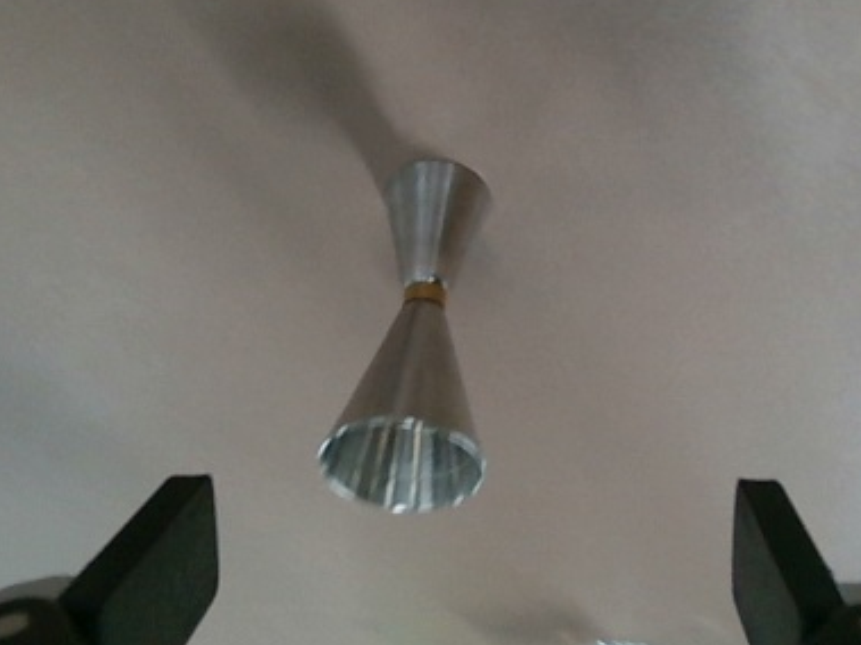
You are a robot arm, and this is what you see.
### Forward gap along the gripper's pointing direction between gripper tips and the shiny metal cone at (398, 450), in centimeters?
9.7

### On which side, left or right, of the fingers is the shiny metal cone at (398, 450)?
left

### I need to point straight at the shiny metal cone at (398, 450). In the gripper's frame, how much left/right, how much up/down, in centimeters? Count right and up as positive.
[-2.9, -2.2]

